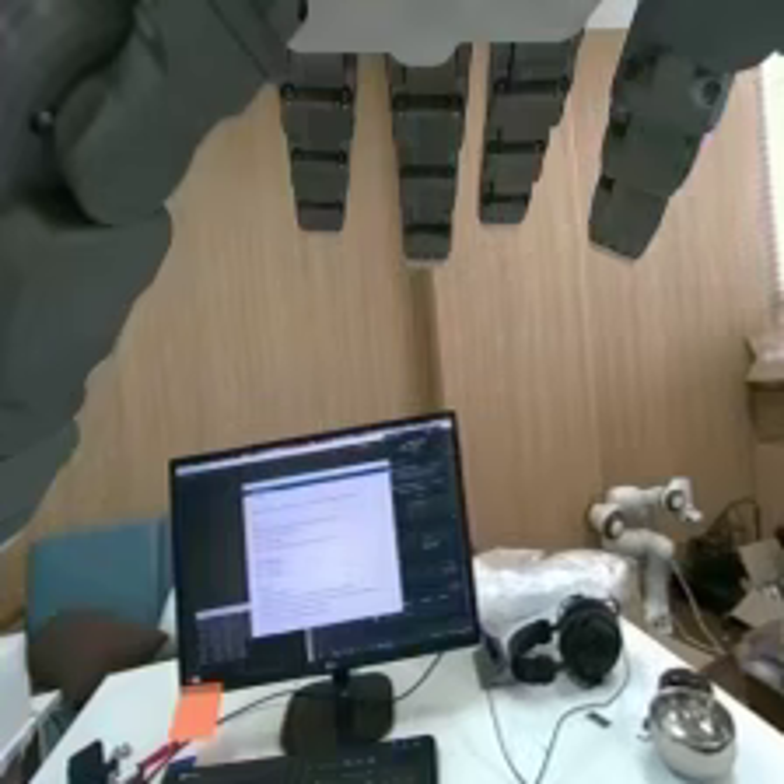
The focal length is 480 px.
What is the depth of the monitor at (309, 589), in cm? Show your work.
Real size ≈ 53.5 cm
Opposite edges: (180, 604), (472, 571)
Size in the image = √((472 − 180)² + (604 − 571)²) = 294 px
Distance = focal length × real size / size in the image = 480 × 53.5 / 294 = 87.3 cm
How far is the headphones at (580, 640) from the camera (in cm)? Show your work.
Real size ≈ 20.8 cm
Opposite edges: (509, 640), (621, 640)
Size in the image = 621 − 509 = 112 px
Distance = focal length × real size / size in the image = 480 × 20.8 / 112 = 89.1 cm
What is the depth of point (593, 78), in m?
2.747
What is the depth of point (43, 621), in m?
2.072
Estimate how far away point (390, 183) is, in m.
2.635
